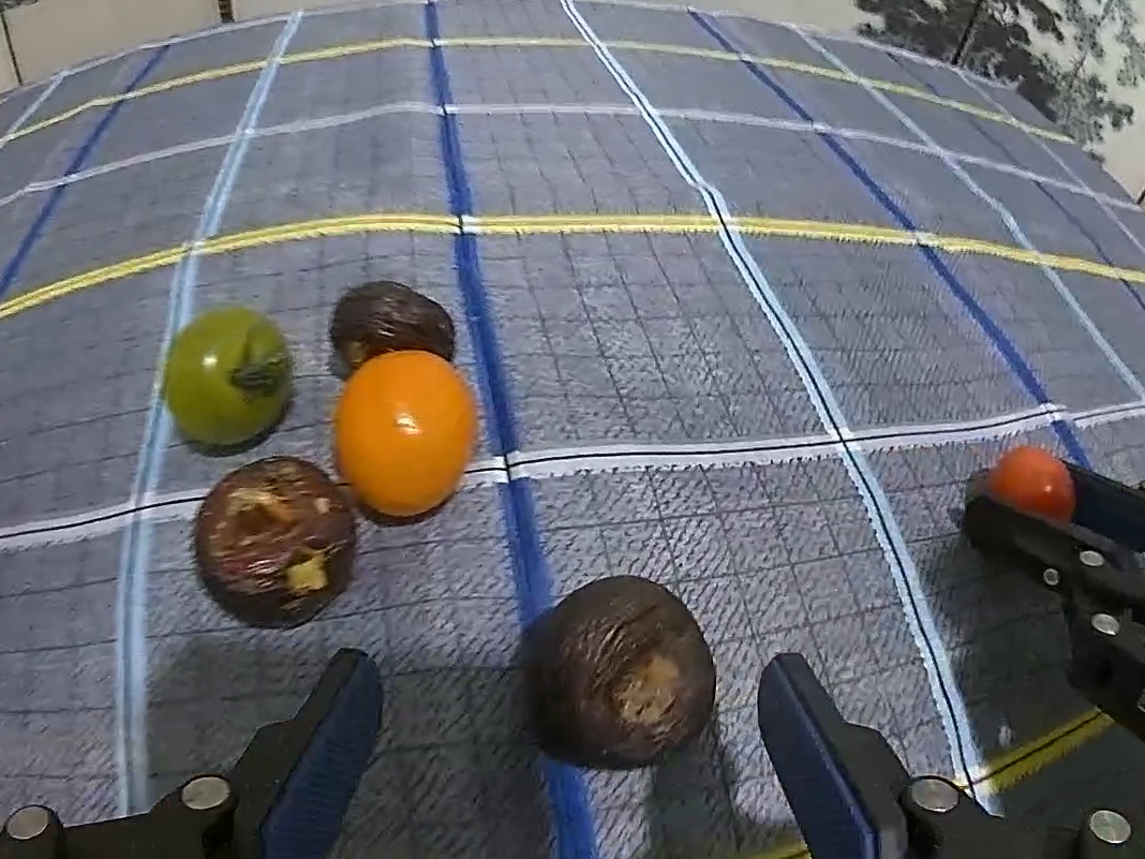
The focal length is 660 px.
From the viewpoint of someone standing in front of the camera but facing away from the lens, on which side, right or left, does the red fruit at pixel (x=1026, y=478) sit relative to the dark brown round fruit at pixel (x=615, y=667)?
right
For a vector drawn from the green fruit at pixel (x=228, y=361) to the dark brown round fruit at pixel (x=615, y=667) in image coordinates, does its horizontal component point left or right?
right
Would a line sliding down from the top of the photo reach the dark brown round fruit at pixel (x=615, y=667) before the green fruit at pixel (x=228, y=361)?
no
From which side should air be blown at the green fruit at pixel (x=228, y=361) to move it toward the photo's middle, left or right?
left
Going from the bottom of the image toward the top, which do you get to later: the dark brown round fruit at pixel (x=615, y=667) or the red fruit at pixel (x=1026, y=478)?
the red fruit
